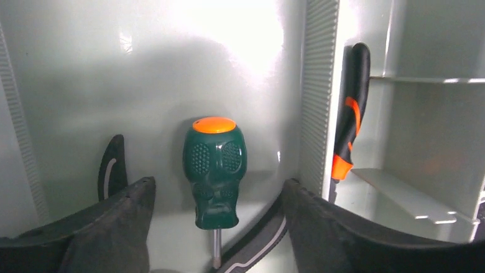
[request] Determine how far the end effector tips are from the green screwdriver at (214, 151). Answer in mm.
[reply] 28 mm
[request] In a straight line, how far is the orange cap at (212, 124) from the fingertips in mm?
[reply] 36 mm
